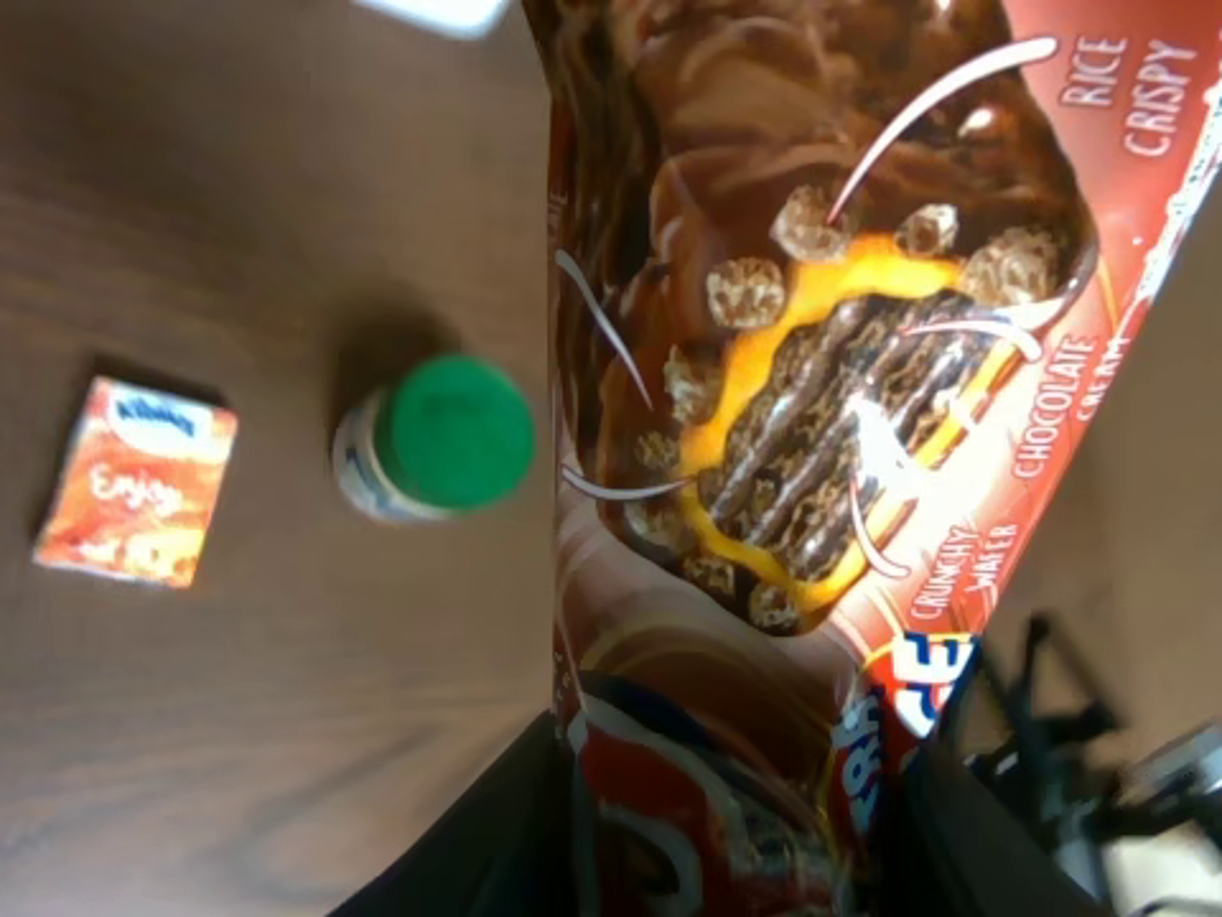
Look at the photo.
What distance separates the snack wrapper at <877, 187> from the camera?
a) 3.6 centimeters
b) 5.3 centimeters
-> b)
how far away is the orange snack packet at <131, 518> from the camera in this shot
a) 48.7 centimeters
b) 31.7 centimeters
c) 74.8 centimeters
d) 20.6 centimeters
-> b)
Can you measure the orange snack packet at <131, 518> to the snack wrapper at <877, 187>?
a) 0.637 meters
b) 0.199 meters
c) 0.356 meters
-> c)
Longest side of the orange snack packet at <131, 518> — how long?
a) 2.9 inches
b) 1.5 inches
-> a)
